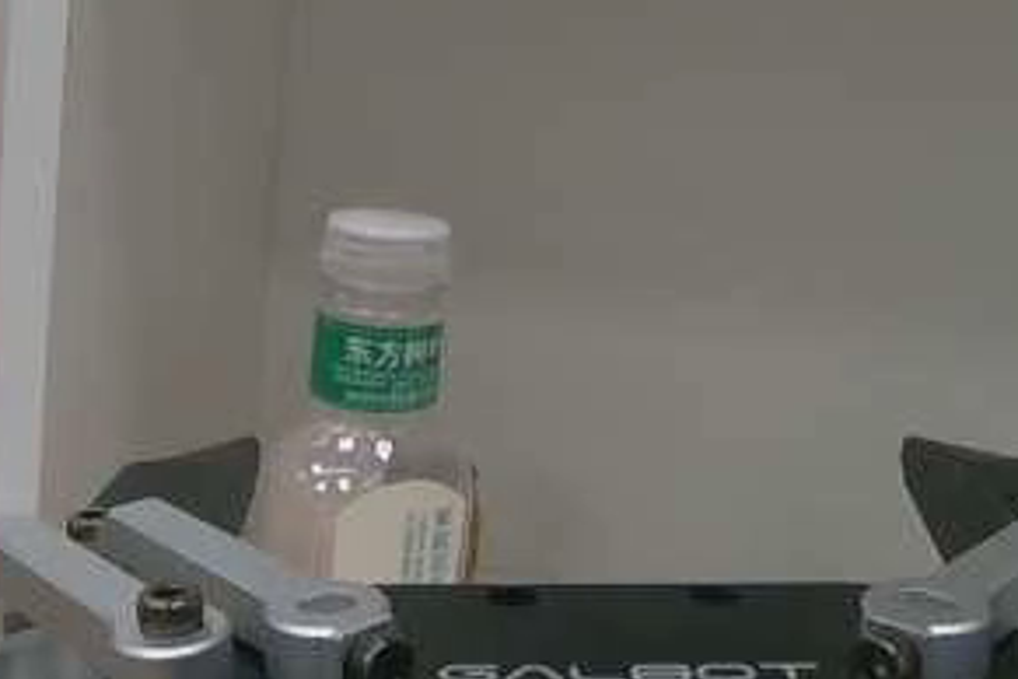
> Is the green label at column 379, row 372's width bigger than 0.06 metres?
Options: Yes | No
No
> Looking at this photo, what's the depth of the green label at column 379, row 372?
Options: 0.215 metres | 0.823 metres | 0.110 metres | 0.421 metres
0.421 metres
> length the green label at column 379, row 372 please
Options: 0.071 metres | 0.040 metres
0.040 metres
